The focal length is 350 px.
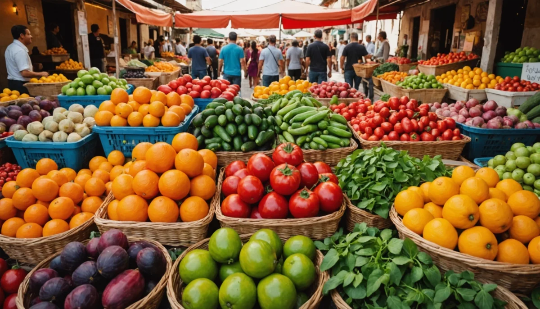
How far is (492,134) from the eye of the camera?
3.92 metres

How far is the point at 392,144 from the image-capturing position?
3652 mm

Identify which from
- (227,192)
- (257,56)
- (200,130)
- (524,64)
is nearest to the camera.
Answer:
(227,192)

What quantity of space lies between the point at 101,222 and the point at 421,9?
44.6 ft

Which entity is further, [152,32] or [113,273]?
[152,32]

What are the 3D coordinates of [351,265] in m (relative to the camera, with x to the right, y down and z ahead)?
(0.45, 0.60, 1.90)

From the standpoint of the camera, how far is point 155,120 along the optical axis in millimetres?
3355

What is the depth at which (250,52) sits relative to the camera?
51.4 ft

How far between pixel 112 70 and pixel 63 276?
10.1 metres

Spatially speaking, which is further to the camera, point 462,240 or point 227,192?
point 227,192

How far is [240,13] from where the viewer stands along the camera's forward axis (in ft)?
32.5

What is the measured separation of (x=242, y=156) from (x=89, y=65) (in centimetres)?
693

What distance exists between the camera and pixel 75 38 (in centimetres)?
1225

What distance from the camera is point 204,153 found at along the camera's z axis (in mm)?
3025

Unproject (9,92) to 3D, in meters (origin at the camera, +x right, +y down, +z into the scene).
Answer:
(-3.91, -0.94, 5.21)

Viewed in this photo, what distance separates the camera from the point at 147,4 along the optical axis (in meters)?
12.7

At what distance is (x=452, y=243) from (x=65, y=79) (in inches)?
278

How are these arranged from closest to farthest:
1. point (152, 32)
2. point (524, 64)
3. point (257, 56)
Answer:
1. point (524, 64)
2. point (257, 56)
3. point (152, 32)

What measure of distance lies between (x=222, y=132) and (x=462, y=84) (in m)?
5.25

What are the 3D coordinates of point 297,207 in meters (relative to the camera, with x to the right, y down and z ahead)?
(0.18, 0.35, 2.28)

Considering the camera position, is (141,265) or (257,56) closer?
(141,265)

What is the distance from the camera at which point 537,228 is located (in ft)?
6.57

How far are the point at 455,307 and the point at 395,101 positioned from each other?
2.91 metres
